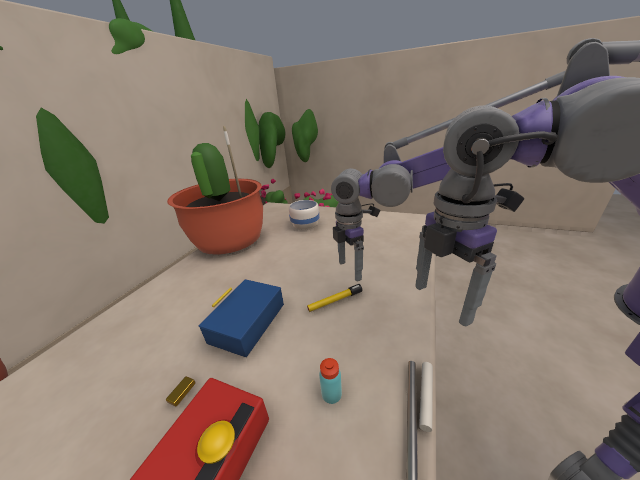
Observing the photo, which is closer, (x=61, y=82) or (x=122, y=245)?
(x=61, y=82)

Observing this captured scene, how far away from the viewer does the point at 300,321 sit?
0.657 m

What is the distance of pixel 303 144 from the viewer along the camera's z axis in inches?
102.32

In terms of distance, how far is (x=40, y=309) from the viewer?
3.907 feet

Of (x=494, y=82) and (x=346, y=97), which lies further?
(x=346, y=97)

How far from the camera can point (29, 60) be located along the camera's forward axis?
3.496ft

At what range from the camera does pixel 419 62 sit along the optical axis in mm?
2203

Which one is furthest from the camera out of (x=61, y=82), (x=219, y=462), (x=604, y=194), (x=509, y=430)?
(x=604, y=194)

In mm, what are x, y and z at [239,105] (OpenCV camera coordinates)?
(-727, -1214, 2257)

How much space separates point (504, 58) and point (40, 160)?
10.081ft

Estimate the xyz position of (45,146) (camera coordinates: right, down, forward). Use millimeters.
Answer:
(-1244, -424, 1133)

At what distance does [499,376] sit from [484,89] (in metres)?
2.212

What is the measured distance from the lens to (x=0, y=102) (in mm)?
1007

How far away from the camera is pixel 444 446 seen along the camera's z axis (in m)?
1.017

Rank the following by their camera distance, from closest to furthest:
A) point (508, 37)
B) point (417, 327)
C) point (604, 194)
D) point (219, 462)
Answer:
point (219, 462) → point (417, 327) → point (508, 37) → point (604, 194)

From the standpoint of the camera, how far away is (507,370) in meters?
1.268

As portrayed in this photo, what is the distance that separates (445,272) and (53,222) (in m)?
2.429

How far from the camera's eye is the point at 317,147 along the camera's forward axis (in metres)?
2.909

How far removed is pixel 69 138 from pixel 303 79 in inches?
83.42

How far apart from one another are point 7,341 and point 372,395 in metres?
1.613

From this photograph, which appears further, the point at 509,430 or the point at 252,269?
the point at 509,430

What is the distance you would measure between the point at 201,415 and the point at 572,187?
3.139 metres

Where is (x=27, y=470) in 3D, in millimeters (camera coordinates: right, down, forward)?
(-488, 385, 418)
